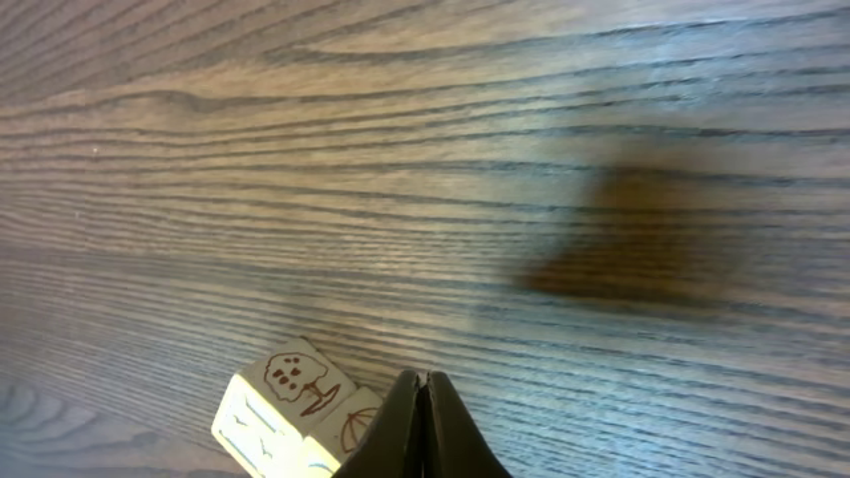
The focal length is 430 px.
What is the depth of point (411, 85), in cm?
12.2
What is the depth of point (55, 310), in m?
0.232
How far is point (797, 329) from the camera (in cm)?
9.4
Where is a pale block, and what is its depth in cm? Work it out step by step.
Position in the image: (287, 391)
Edge pixels: (232, 378), (311, 429)
Size in pixels = √((311 − 232)² + (429 − 378)²) = 94 px
Physical size ≈ 2.9 cm
Distance = focal length × physical size / size in pixels = 430 × 2.9 / 94 = 13.3 cm
